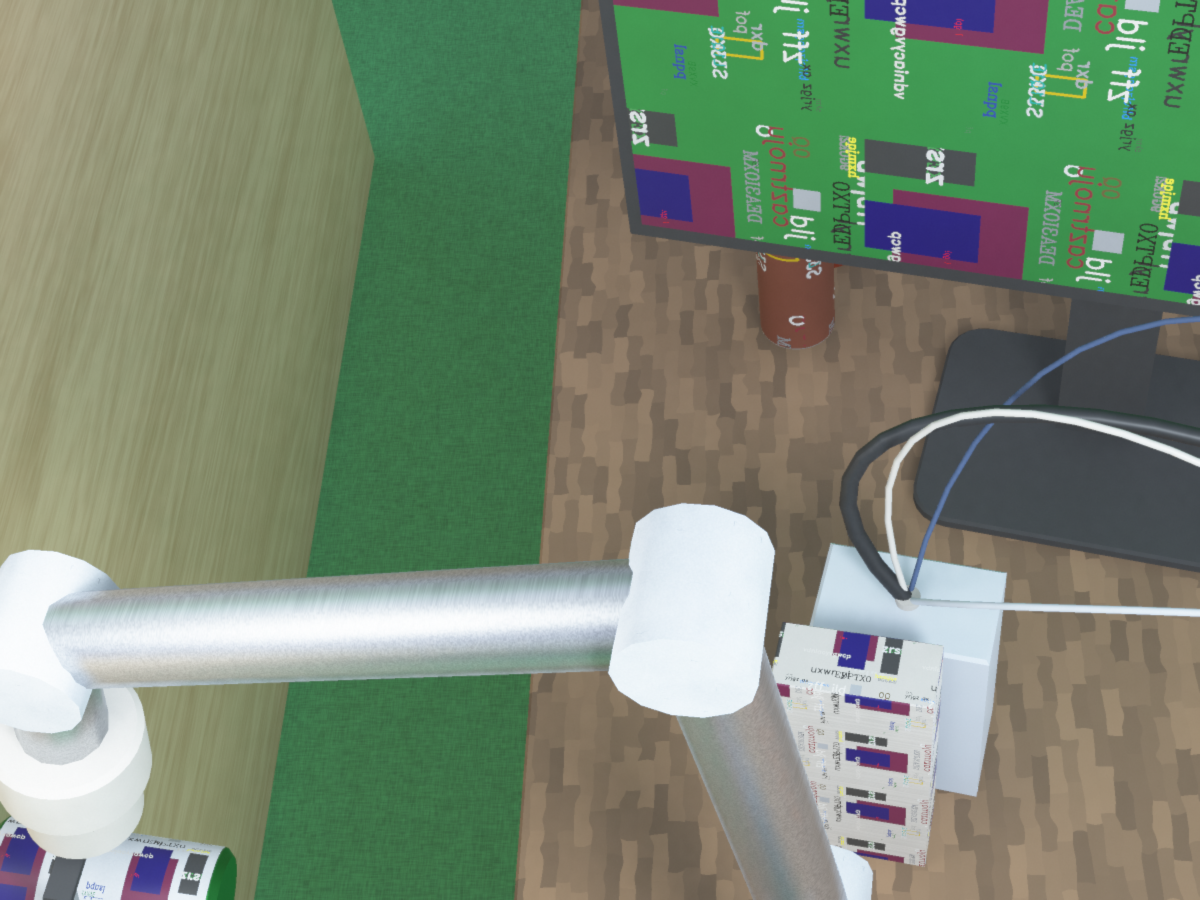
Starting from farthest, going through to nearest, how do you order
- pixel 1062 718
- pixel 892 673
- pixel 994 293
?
pixel 994 293 > pixel 1062 718 > pixel 892 673

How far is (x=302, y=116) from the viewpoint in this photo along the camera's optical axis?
2.085 m

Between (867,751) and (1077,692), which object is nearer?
(867,751)

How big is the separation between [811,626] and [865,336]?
40.5cm

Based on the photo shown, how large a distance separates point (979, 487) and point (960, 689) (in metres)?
0.247

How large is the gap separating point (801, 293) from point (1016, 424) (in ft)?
0.558

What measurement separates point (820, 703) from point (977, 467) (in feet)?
1.093

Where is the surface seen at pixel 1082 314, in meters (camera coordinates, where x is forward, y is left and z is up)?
(1.196, -0.300, 0.084)

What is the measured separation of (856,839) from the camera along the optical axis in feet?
3.646

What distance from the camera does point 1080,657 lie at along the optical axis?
1.192 metres

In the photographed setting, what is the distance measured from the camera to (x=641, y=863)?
1139mm

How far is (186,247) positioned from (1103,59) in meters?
0.913

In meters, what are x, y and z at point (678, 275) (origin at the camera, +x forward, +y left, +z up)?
(1.425, -0.058, 0.129)

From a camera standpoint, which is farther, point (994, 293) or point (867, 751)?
point (994, 293)

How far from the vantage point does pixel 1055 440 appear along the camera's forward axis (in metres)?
1.283

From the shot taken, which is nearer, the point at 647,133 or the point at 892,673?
the point at 892,673

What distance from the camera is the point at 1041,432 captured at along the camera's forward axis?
4.226ft

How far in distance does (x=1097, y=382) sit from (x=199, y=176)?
33.83 inches

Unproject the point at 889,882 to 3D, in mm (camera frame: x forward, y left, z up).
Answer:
(1115, -168, -251)

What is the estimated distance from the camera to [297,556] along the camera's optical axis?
2.008 metres

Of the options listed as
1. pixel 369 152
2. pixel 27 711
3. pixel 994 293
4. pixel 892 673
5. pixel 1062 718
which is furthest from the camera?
pixel 369 152

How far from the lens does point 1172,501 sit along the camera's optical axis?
4.078 feet

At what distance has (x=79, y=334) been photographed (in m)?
1.430
